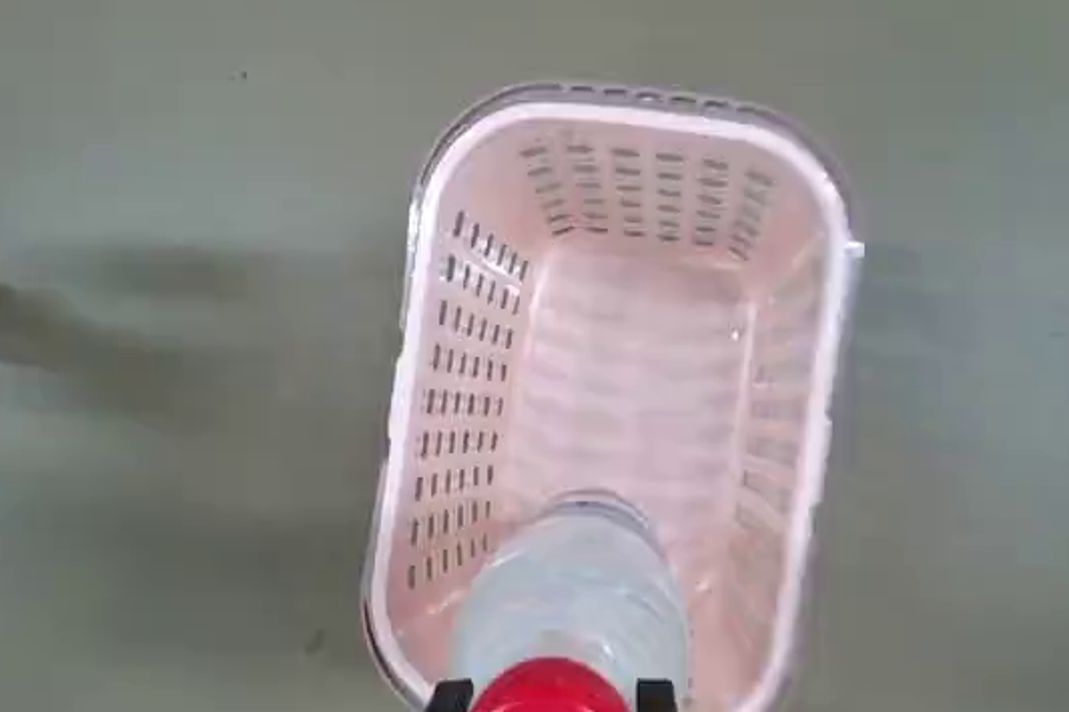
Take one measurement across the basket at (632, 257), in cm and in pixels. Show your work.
Actual size ~ 19.3 cm
Edge pixels: (396, 378), (826, 444)
Size in the image = sqrt((826 - 396)**2 + (444 - 378)**2) = 435 px
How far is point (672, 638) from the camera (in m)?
0.194
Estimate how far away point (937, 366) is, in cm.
50.2
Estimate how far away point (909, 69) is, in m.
0.499
